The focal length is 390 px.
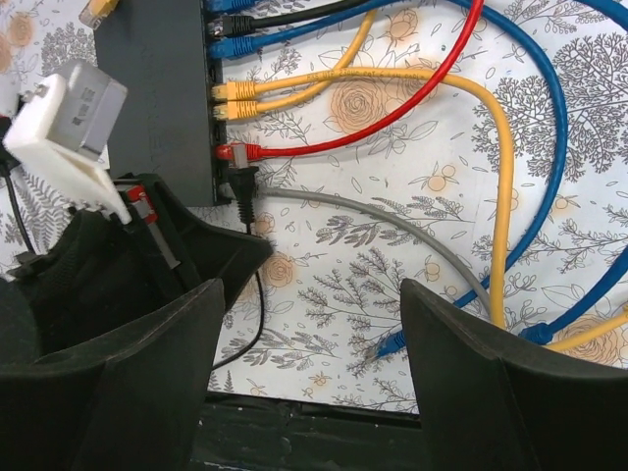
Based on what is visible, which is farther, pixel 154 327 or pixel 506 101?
pixel 506 101

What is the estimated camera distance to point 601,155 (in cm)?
22.9

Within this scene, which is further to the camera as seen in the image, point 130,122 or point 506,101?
point 130,122

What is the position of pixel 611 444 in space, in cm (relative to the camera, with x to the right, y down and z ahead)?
(3.8, 2.6, 4.9)

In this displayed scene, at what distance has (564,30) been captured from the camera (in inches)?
8.83

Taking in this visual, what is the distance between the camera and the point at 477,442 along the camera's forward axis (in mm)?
80

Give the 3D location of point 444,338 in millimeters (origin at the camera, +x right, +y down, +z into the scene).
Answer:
(34, 26, 101)

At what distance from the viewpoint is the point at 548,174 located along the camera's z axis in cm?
24.0

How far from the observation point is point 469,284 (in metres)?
0.256

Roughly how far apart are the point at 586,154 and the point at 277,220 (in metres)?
0.211

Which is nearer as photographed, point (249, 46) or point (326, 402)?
point (249, 46)

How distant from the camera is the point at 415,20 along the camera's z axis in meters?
0.249

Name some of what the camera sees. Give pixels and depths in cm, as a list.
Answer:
- cloth (422, 147): 26.1 cm
- white block (64, 123): 16.7 cm

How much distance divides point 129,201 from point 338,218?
0.148 m

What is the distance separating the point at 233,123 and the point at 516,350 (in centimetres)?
27.1

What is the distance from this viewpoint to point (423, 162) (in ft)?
0.860

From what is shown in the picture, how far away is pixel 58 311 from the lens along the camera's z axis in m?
0.174

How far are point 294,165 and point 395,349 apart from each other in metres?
0.157
